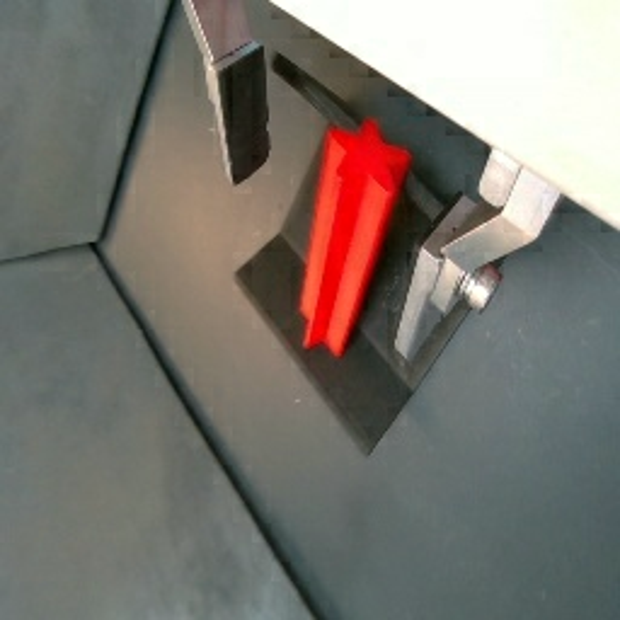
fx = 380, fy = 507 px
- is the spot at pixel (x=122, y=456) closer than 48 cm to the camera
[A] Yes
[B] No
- [A]
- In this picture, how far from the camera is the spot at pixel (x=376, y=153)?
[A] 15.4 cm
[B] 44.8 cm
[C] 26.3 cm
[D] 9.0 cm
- [A]
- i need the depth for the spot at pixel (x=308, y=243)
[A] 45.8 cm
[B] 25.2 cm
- [B]
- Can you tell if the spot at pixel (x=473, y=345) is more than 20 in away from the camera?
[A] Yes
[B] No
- [B]
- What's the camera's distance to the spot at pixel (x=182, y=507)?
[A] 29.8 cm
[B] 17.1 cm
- [A]
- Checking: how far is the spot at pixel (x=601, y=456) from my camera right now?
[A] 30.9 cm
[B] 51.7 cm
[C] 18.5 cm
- [C]
